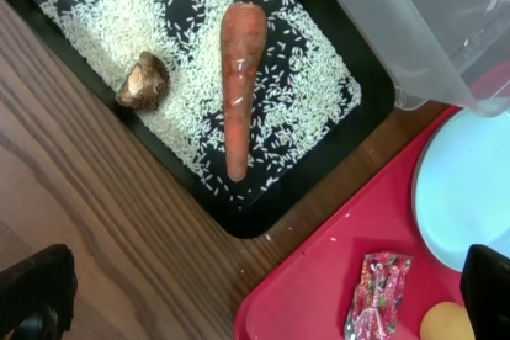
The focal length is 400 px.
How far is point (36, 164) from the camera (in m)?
0.31
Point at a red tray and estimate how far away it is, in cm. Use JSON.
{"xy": [293, 308], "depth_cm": 38.4}
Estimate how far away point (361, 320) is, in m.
0.40
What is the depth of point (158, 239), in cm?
34.2
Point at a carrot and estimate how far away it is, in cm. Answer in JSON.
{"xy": [244, 25], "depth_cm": 30.3}
